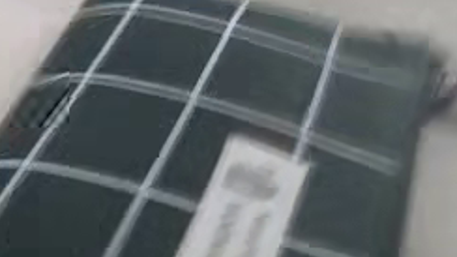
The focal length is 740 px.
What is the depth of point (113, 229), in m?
0.191
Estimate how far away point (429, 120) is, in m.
0.251
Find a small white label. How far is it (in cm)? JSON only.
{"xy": [236, 209], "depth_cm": 19.8}
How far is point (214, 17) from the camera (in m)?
0.250
